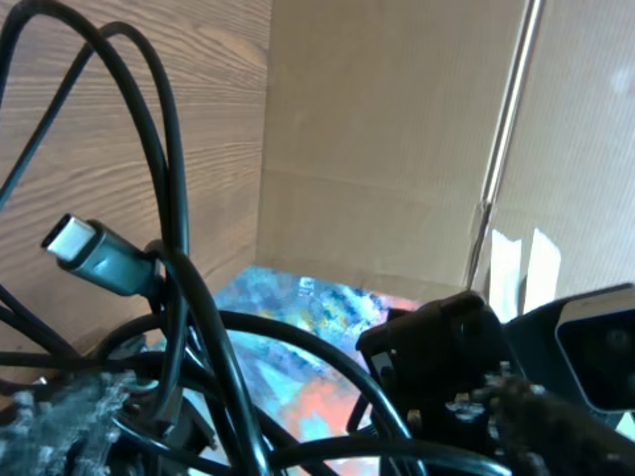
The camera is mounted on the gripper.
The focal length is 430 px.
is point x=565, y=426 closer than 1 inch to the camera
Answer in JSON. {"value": false}
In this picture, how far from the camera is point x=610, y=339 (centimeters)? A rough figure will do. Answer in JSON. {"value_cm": 17}
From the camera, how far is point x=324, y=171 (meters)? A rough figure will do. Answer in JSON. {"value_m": 0.84}
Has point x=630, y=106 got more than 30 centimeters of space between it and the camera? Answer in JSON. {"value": true}
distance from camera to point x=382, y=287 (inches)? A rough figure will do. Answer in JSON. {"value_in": 35}
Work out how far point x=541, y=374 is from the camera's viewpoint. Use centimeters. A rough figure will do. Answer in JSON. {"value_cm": 19}
